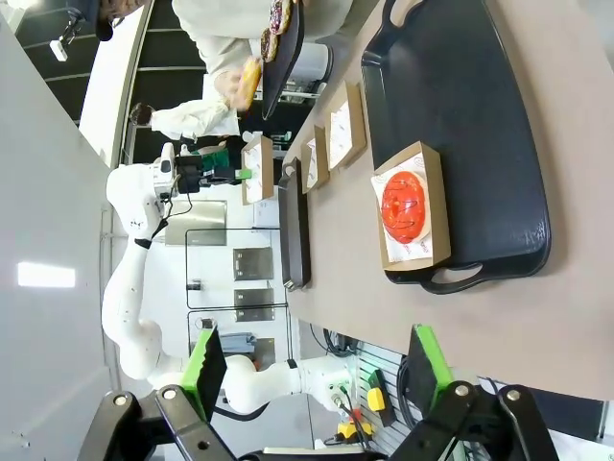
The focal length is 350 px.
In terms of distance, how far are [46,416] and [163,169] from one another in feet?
8.769

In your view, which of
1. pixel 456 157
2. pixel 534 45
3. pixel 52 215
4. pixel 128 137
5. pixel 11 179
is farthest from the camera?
pixel 128 137

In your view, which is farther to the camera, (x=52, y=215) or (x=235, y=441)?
(x=235, y=441)

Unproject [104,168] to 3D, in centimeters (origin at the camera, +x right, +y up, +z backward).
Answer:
(-265.6, 91.4, -393.3)

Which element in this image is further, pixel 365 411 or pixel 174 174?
pixel 365 411

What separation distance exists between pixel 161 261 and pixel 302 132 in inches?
150.47

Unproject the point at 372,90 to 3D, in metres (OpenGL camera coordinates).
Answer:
(0.105, 0.241, -0.525)

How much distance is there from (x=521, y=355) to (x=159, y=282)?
4533 millimetres

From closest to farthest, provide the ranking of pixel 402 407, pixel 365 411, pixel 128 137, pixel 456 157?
1. pixel 456 157
2. pixel 402 407
3. pixel 365 411
4. pixel 128 137

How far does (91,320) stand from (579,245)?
164.38 inches

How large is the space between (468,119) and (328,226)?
1.670 ft

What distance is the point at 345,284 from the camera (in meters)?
0.719

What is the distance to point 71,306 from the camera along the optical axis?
283.9 cm

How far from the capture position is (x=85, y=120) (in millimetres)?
4026

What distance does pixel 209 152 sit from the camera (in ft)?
9.607

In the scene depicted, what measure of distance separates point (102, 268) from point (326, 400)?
3.808 m

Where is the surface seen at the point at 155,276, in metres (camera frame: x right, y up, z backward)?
(-1.992, -0.487, -4.245)

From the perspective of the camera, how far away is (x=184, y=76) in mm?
4596

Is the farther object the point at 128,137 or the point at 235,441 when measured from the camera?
the point at 128,137

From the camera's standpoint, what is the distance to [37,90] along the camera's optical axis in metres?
2.057

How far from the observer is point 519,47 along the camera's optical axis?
256 millimetres

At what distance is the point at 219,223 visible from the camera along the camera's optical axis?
449.6 centimetres

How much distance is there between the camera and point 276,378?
0.992 metres
